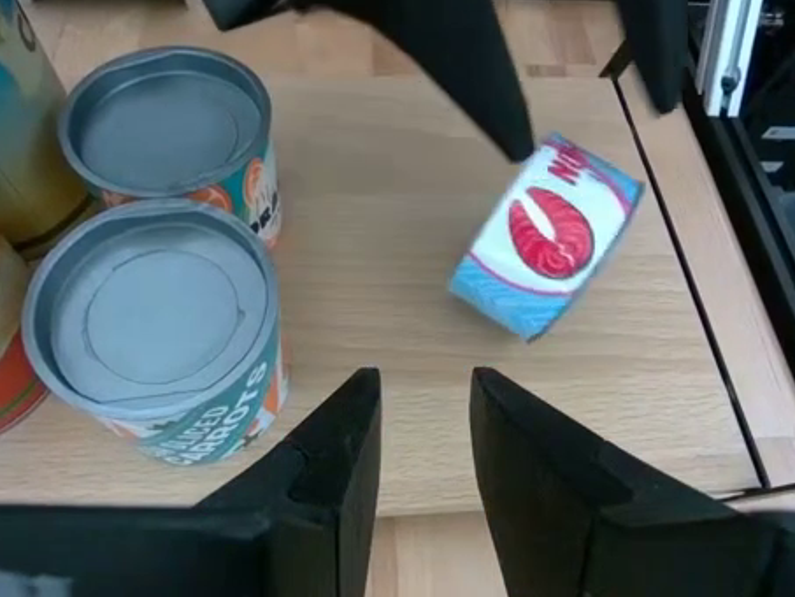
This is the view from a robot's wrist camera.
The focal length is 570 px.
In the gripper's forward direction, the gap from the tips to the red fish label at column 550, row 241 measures 6.2 cm.
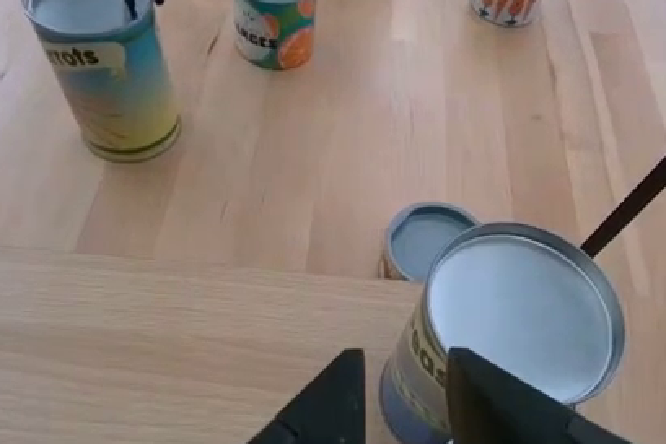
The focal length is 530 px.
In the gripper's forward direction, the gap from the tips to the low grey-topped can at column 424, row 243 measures 21.5 cm.
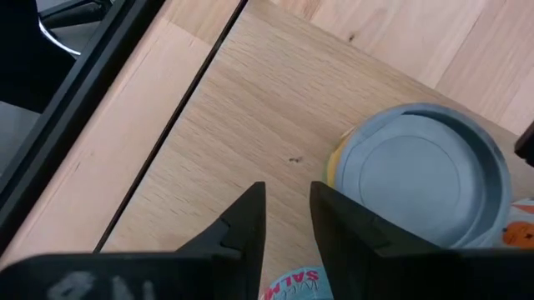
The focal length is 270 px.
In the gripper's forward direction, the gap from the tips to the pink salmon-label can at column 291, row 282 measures 0.5 cm.
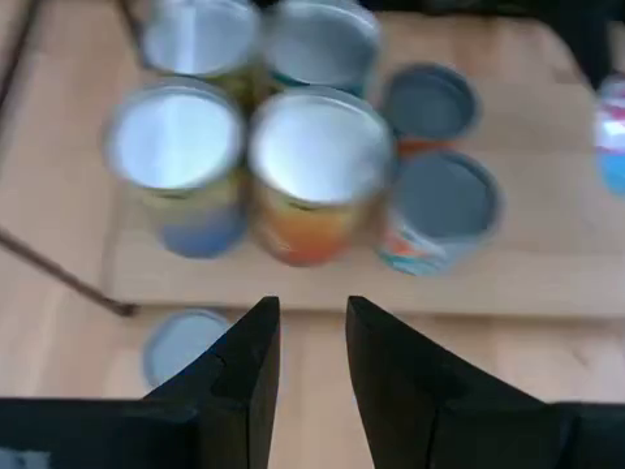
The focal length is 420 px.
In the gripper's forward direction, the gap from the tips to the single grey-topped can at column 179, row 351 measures 14.8 cm.
